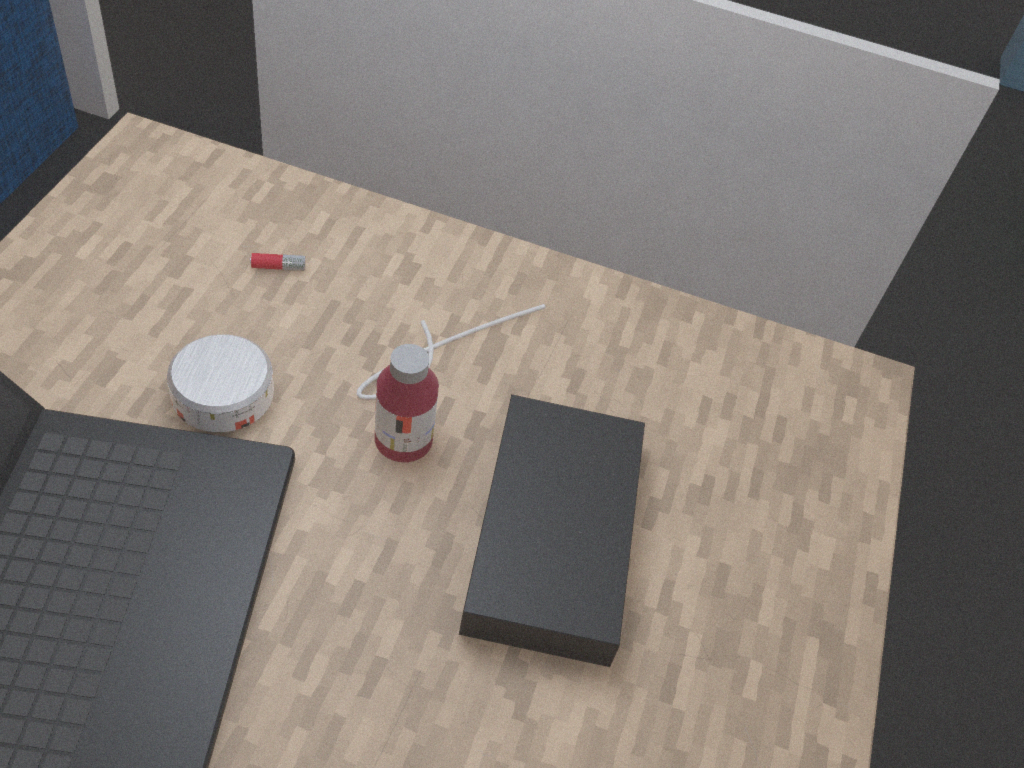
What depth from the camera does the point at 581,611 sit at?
0.789 meters

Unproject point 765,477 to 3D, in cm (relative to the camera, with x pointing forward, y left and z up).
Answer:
(93.5, -22.1, -8.1)

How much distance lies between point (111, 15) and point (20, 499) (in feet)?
7.480

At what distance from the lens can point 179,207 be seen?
1.056m

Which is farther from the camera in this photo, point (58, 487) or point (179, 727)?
point (58, 487)

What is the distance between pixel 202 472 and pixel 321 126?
0.745 meters

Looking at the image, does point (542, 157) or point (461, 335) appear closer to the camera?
point (461, 335)

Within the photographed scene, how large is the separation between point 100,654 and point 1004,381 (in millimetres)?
2074

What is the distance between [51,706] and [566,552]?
1.230 ft

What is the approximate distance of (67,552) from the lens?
79.6 cm

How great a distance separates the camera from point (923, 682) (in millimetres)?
1834

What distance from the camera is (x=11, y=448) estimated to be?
2.745 ft

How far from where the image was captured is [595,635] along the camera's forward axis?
0.778m

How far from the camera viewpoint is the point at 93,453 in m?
0.851

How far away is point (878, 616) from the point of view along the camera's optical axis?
86.1 cm

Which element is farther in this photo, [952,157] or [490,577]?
[952,157]

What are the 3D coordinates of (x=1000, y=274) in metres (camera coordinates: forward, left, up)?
(2.535, -1.153, 0.259)

